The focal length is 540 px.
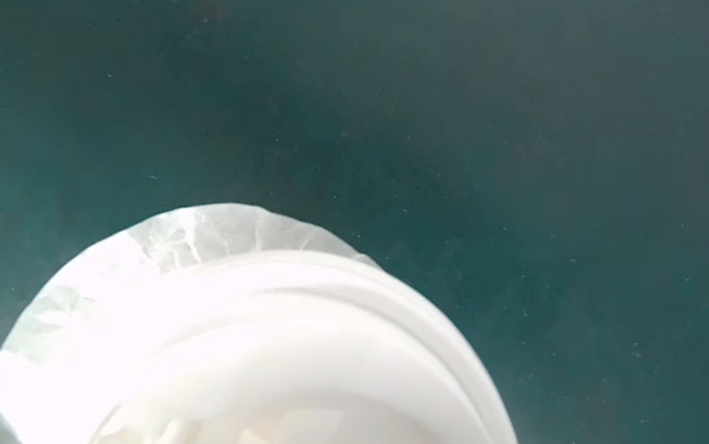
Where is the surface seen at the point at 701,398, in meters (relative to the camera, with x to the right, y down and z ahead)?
(0.203, 0.100, 0.359)

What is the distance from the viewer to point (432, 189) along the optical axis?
1.109ft

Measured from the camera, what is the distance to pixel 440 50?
34.7 centimetres

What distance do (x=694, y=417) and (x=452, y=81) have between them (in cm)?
23.7

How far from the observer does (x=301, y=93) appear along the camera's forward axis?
1.075 ft

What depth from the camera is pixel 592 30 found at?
0.367 metres

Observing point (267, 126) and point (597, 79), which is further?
point (597, 79)

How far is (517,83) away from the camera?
1.163 ft

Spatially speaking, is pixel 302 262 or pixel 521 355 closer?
pixel 302 262

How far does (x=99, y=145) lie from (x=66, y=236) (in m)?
0.054

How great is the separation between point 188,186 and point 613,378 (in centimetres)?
27.6

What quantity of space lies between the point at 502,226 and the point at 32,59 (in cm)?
29.5

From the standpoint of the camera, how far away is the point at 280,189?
1.048 ft

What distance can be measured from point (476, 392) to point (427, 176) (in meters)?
0.243

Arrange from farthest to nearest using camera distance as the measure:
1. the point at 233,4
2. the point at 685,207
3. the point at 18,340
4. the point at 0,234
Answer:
the point at 685,207
the point at 233,4
the point at 0,234
the point at 18,340

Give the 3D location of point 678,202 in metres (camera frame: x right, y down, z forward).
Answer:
(0.192, -0.009, 0.368)

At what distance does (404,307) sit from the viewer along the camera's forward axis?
10.0 cm

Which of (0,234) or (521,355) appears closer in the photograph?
(0,234)

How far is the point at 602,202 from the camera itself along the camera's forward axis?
0.358 metres

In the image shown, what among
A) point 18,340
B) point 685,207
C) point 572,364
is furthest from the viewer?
point 685,207

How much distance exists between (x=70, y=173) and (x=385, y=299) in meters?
0.264

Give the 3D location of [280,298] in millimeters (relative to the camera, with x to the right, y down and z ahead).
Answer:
(-14, 13, 95)

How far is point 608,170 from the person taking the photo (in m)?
0.361
